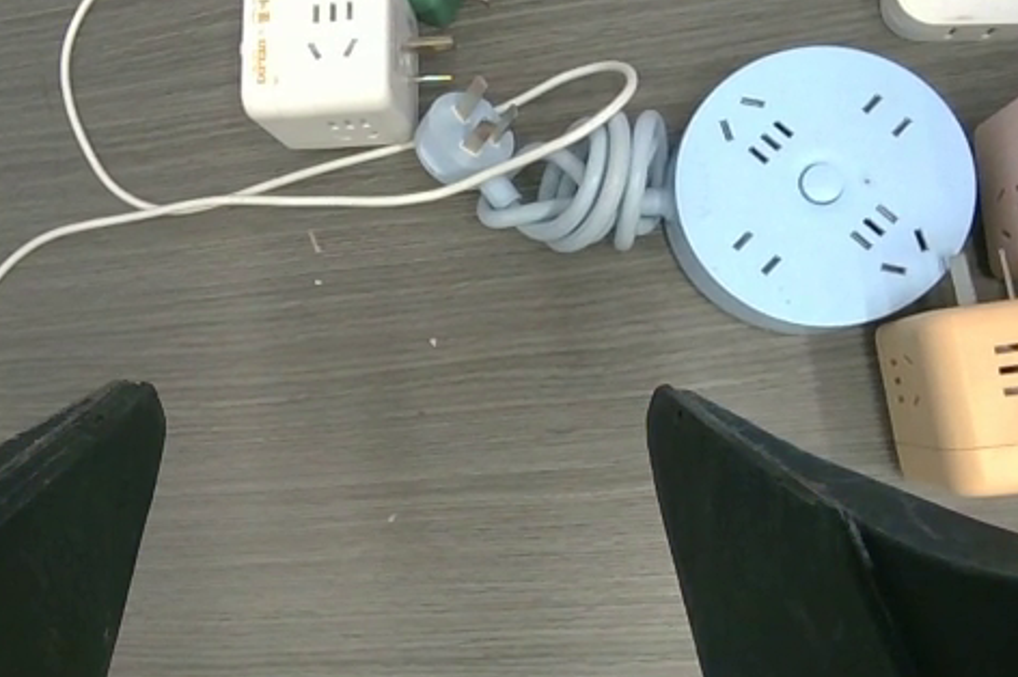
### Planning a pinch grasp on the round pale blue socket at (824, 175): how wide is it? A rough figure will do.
0.10 meters

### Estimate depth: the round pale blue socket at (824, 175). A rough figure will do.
0.29 meters

